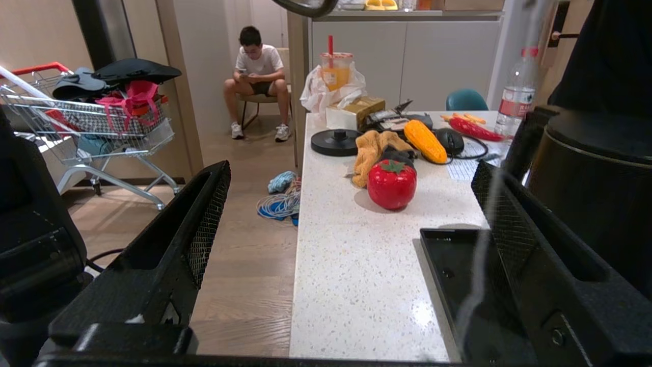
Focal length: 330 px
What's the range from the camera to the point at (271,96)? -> The range from the camera to the point at (271,96) is 325.9 centimetres.
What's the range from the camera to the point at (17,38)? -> The range from the camera to the point at (17,38) is 187.4 centimetres.
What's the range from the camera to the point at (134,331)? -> The range from the camera to the point at (134,331) is 6.0 centimetres.
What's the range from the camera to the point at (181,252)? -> The range from the camera to the point at (181,252) is 8.1 centimetres.
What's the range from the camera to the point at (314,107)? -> The range from the camera to the point at (314,107) is 91.3 centimetres.
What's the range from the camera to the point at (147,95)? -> The range from the camera to the point at (147,95) is 168.7 centimetres.
